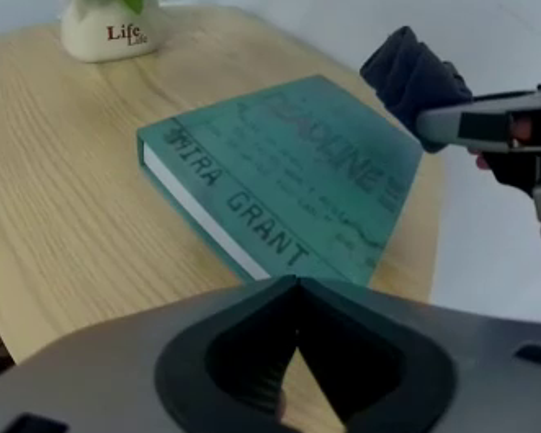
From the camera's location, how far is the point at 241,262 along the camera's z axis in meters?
0.153

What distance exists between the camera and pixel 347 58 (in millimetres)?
444

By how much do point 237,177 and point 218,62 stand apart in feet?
0.785

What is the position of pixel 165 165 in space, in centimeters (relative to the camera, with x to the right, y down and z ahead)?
(-6.4, -2.9, 14.2)

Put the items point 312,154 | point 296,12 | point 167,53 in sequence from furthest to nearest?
1. point 296,12
2. point 167,53
3. point 312,154

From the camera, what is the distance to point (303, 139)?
7.71 inches

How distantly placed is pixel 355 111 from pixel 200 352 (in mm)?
271

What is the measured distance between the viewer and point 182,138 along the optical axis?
156mm

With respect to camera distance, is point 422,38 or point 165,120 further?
point 422,38

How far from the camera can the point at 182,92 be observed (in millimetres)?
237

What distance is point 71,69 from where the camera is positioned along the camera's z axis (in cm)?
20.5

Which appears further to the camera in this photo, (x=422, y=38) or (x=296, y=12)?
(x=296, y=12)

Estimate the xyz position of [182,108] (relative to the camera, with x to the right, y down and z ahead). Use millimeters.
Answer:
(-90, -104, 224)

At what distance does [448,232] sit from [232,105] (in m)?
0.553

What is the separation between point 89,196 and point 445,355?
0.200 metres

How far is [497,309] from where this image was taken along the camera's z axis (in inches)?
20.70

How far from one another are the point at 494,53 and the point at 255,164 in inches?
19.23

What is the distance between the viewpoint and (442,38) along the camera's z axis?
31.3 centimetres

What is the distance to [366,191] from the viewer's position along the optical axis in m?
0.184

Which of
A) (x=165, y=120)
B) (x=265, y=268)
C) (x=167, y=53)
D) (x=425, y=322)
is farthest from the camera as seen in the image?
(x=167, y=53)

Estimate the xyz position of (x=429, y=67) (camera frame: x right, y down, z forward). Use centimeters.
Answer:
(11.9, -10.6, 13.9)

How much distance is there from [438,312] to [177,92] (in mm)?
280
